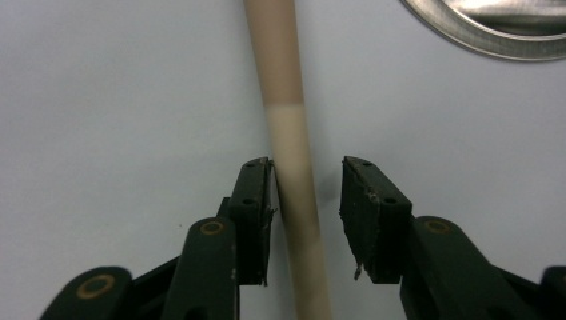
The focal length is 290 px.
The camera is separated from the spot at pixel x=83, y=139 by 0.109 m.
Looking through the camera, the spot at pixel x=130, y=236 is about 0.111 m away.
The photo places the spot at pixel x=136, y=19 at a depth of 0.110 m.
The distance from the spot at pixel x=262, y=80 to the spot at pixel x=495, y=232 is 0.114 m.
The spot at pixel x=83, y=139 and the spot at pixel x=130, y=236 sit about 0.041 m from each other.
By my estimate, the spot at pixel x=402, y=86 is 0.116 m from the camera.
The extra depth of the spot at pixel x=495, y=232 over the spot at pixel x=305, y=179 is 0.027 m.
